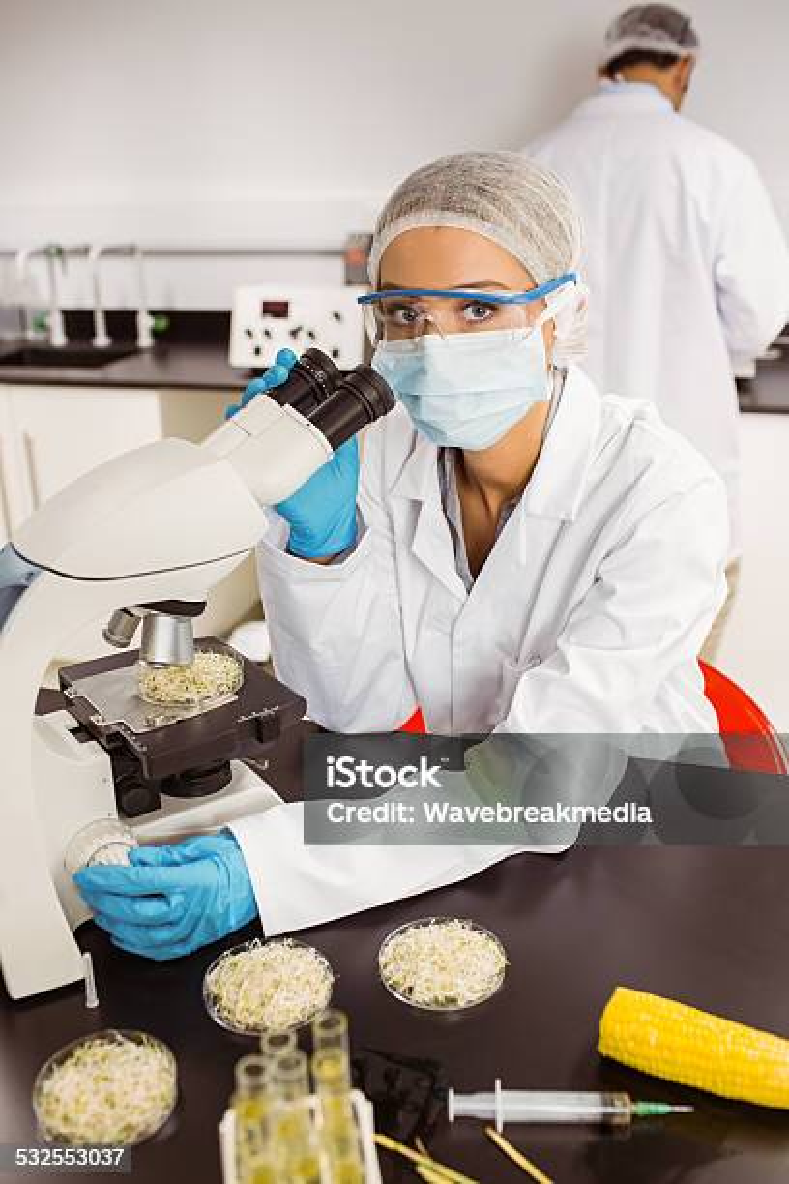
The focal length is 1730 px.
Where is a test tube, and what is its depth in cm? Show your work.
Location: (337, 1115)
Edges: (327, 1049), (349, 1183)
Size in the image = sqrt((349 - 327)^2 + (1183 - 1049)^2) = 136 px
True size ≈ 7.5 cm
Distance from the camera = focal length * true size / size in the image = 1730 * 7.5 / 136 = 95.4 cm
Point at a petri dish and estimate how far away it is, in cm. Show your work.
Location: (107, 1090)
Edges: (35, 1111), (176, 1066)
Size in the image = sqrt((176 - 35)^2 + (1111 - 1066)^2) = 148 px
True size ≈ 9.4 cm
Distance from the camera = focal length * true size / size in the image = 1730 * 9.4 / 148 = 109.9 cm
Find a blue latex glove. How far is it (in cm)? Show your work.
Location: (321, 490)
Edges: (277, 355), (337, 554)
Size in the image = sqrt((337 - 277)^2 + (554 - 355)^2) = 208 px
True size ≈ 18.2 cm
Distance from the camera = focal length * true size / size in the image = 1730 * 18.2 / 208 = 151.4 cm
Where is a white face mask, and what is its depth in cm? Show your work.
Location: (468, 382)
Edges: (393, 389), (548, 374)
Size in the image = sqrt((548 - 393)^2 + (389 - 374)^2) = 156 px
True size ≈ 13.6 cm
Distance from the camera = focal length * true size / size in the image = 1730 * 13.6 / 156 = 150.8 cm
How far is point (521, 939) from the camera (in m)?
1.231
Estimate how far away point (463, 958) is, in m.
1.197
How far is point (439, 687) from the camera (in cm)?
165.6
